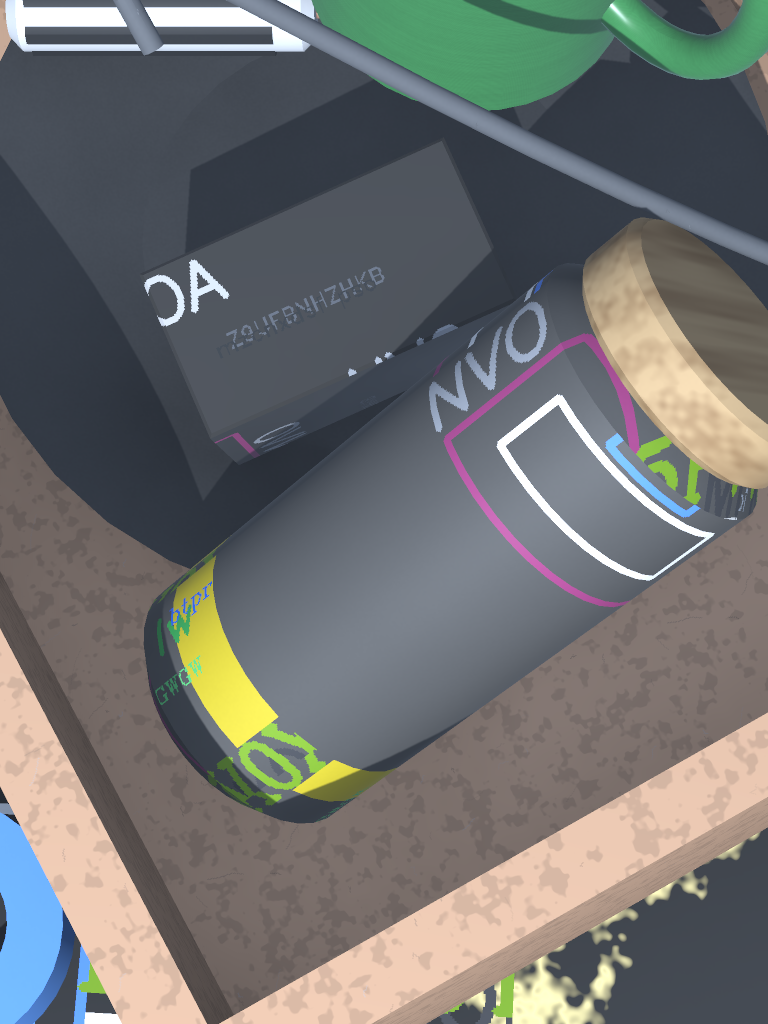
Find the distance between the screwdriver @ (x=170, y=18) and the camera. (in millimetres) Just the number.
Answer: 532
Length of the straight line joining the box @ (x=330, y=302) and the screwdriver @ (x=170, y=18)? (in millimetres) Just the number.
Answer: 92
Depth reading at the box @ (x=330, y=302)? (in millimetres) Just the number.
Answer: 490
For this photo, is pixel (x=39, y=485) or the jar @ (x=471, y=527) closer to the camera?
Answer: jar @ (x=471, y=527)
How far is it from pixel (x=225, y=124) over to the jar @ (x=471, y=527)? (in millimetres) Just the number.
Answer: 181
